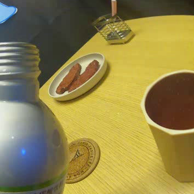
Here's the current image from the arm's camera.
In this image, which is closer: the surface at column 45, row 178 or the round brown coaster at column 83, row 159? surface at column 45, row 178
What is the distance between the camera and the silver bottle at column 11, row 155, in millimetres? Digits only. 63
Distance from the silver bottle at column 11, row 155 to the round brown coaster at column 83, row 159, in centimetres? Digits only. 25.9
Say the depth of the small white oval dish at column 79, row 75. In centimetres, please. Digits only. 56.9
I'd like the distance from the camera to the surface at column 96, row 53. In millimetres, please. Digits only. 575
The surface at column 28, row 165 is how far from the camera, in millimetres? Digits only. 66
